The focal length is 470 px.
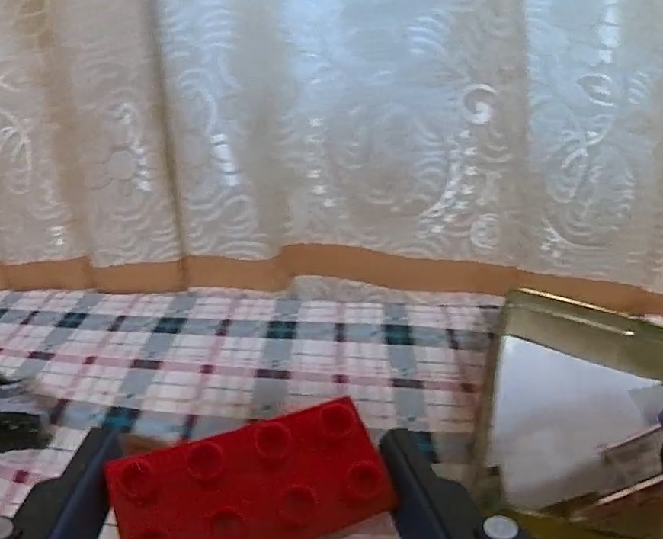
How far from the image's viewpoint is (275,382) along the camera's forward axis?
282 millimetres

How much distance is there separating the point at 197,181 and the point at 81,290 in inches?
6.14

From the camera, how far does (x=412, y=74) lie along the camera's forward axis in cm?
32.0

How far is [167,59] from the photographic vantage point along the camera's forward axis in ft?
0.945

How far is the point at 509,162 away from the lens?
1.107 ft

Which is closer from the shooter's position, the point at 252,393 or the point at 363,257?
the point at 252,393

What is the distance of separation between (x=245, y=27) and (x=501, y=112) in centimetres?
19.2

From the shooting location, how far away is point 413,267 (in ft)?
1.282

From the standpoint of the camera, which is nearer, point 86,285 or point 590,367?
point 590,367

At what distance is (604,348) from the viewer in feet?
0.991

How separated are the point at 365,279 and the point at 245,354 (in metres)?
0.138

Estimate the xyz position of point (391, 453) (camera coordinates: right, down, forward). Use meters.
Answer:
(0.015, 0.042, 0.103)

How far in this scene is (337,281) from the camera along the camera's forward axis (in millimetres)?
406

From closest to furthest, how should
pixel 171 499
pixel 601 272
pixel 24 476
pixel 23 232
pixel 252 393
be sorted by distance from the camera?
1. pixel 171 499
2. pixel 24 476
3. pixel 252 393
4. pixel 23 232
5. pixel 601 272

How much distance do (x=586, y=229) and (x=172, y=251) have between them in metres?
0.357

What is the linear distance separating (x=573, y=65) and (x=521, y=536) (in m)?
0.353

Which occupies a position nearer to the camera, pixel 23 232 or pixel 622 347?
pixel 622 347

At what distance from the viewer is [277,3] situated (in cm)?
31.0

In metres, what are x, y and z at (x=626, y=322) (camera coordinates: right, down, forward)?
(0.219, 0.031, 0.292)

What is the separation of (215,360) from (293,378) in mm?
54

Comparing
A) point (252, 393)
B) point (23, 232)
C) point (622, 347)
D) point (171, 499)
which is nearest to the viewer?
point (171, 499)

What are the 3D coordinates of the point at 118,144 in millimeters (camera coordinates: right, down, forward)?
(-158, -99, 320)

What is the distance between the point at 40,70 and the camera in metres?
0.298
